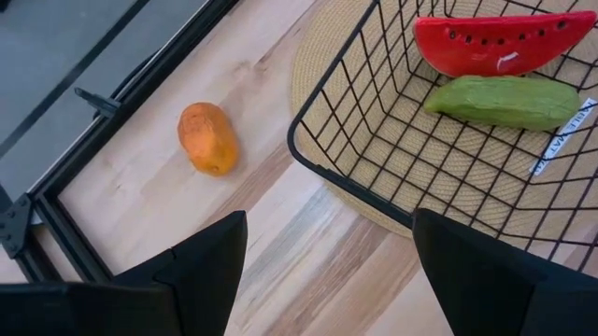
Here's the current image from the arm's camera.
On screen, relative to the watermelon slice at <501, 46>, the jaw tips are lower.
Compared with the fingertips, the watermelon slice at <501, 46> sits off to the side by 18 cm right.
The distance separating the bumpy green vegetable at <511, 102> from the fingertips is 26 cm.
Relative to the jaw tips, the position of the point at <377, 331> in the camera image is lower.
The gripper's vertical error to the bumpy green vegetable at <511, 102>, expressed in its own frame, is 2 cm up.
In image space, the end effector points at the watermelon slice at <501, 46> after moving up.
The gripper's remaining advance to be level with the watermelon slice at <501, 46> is 21 cm.
